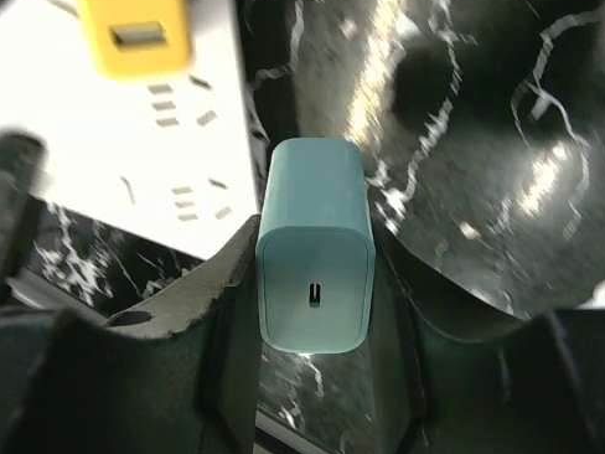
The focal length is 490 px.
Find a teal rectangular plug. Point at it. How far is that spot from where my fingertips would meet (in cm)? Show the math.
Where the fingertips would meet: pixel (314, 228), depth ≈ 14.9 cm
Teal rectangular plug: pixel (315, 235), depth ≈ 11.0 cm
Forward = object depth − fingertip depth = 11.0 − 14.9 = -3.9 cm
Right of the fingertips ≈ 0.1 cm
Down from the fingertips ≈ -0.4 cm
Straight-line distance = √(forward² + right² + down²) = √((-3.9)² + 0.1² + (-0.4)²) = 3.9 cm
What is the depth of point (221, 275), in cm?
9.7
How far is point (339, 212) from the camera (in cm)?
11.3
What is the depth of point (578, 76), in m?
0.15
